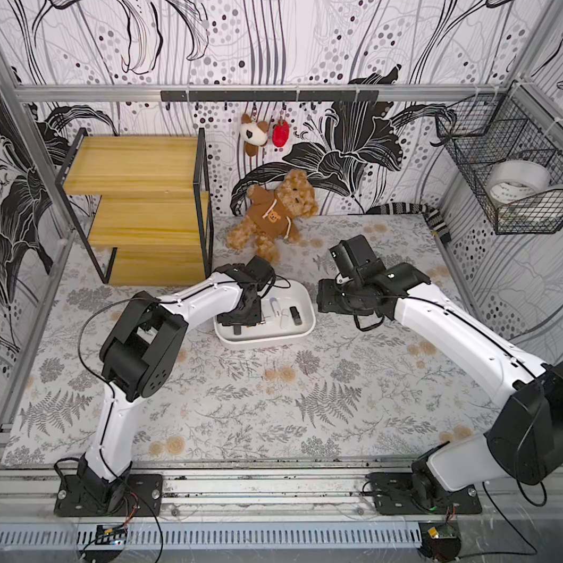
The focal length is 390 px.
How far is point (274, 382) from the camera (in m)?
0.901
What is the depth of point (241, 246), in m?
1.103
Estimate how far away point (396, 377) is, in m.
0.906
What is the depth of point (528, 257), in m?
0.909
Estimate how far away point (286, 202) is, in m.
1.116
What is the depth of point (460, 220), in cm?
117.9
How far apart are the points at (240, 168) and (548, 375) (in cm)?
87.1
